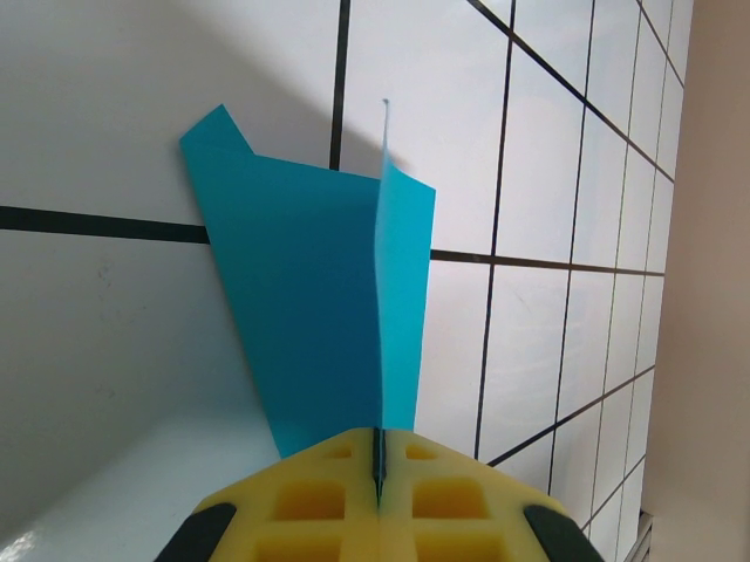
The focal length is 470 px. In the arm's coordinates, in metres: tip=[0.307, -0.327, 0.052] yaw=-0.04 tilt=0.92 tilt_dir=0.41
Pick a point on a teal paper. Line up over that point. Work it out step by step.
Teal paper: pixel (332, 336)
Going straight down, the gripper lands at: (259, 404)
Error right in the picture ≈ 0.021 m
Error up in the picture ≈ 0.015 m
Picture right, in the arm's axes = (cos(yaw), sin(yaw)) = (cos(-0.04), sin(-0.04)) = (0.999, -0.040)
Picture up, in the arm's axes = (-sin(yaw), cos(yaw)) = (0.040, 0.999)
Move = error right × picture right + error up × picture up = 0.021 × (0.999, -0.040) + 0.015 × (0.040, 0.999) = (0.022, 0.014) m
Goal = tip + move = (0.307, -0.327) + (0.022, 0.014) = (0.329, -0.313) m
Length of the move = √(0.022² + 0.014²) = 0.026 m
Lined up to begin with (within 0.02 m)? 0.026 ≥ 0.02, so no
